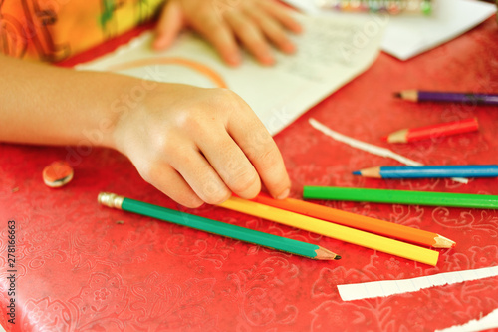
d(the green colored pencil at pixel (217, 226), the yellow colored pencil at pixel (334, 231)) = 2.9 in
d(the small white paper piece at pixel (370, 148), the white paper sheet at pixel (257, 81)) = 4.6 in
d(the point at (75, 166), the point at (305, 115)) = 7.0 in
